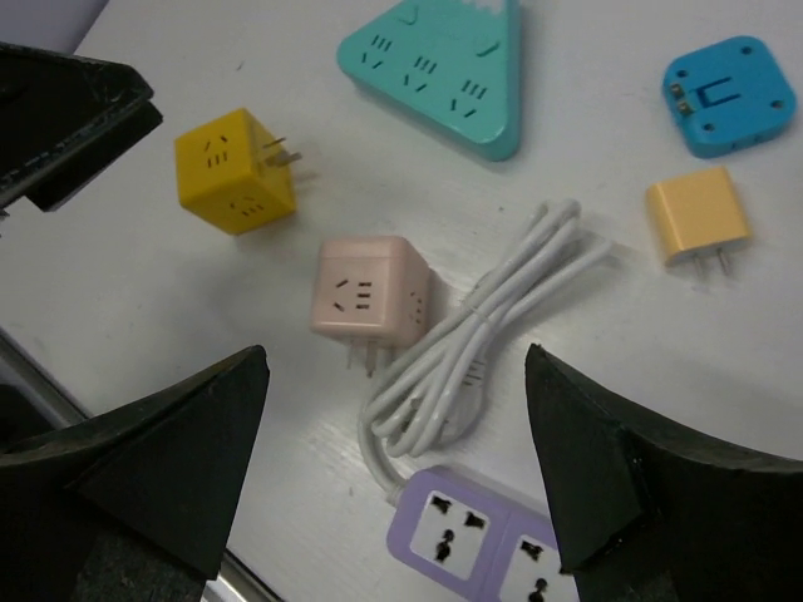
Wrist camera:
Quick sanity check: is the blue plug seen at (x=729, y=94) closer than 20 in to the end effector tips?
Yes.
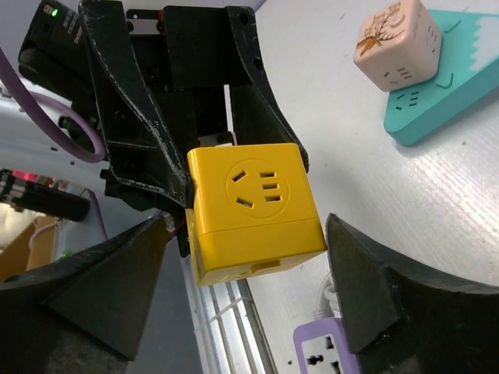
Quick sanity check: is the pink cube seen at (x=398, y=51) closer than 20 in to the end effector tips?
Yes.
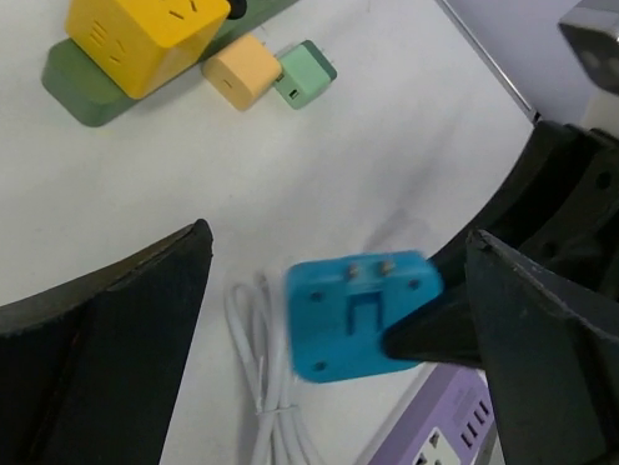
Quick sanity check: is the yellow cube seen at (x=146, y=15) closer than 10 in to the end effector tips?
Yes.
